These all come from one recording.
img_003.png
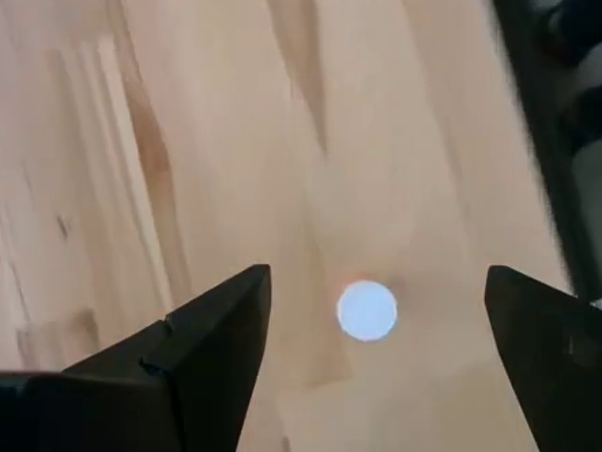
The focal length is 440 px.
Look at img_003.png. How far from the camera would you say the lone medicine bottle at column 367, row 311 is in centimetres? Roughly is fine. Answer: ~21 cm
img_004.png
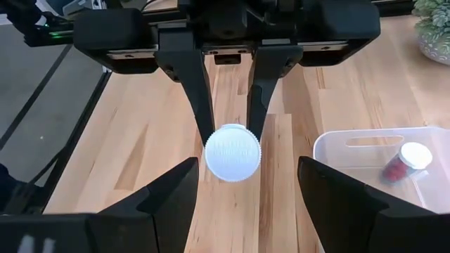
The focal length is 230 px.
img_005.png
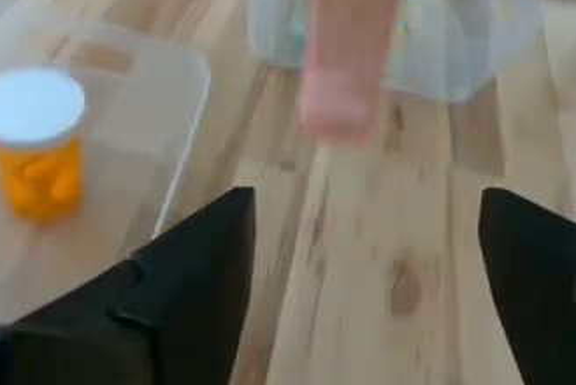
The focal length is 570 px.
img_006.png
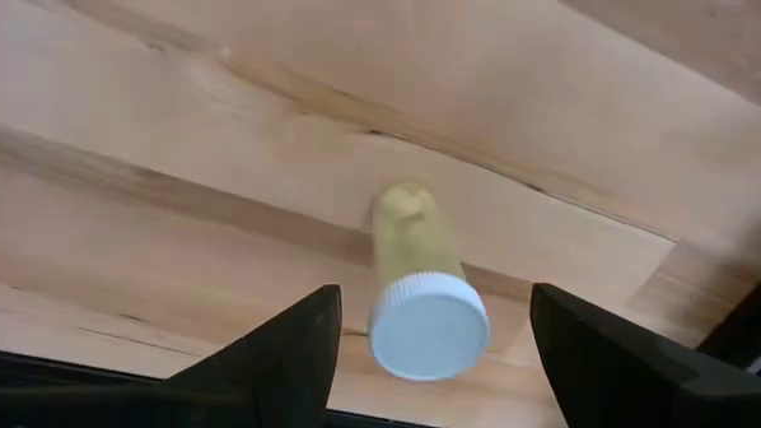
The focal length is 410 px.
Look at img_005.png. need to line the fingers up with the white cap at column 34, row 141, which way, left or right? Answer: left
